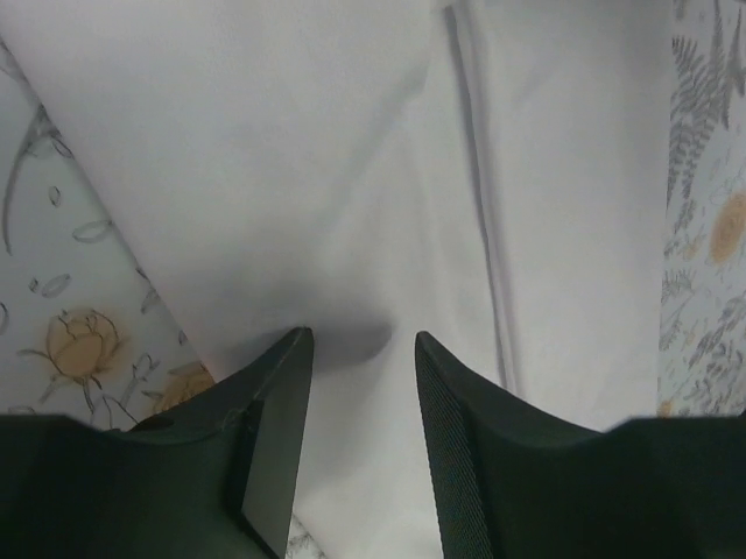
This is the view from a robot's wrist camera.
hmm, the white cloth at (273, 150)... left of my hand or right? left
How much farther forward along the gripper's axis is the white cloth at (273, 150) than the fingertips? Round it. 3 cm
